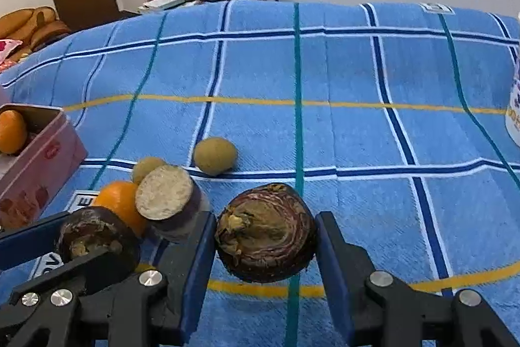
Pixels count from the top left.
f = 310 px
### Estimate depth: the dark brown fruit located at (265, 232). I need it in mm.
Depth: 106 mm.

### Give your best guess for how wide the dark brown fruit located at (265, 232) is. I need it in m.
Best guess: 0.037 m.

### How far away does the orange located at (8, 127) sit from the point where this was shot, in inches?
It's 9.4 in away.

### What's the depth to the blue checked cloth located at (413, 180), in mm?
It's about 174 mm away.

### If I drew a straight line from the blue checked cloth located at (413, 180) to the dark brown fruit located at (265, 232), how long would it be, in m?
Close to 0.115 m.

